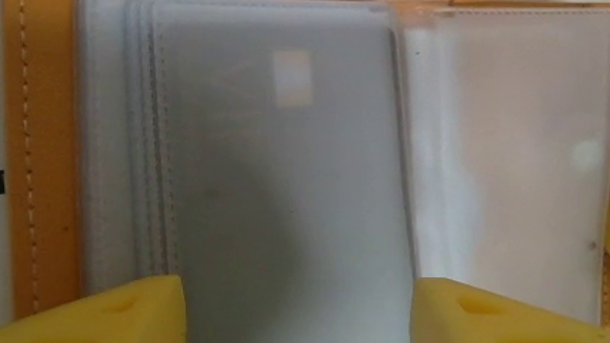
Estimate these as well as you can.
does the credit cards at pixel (266, 180) fall within 6 cm of gripper tips
(yes/no)
Answer: yes
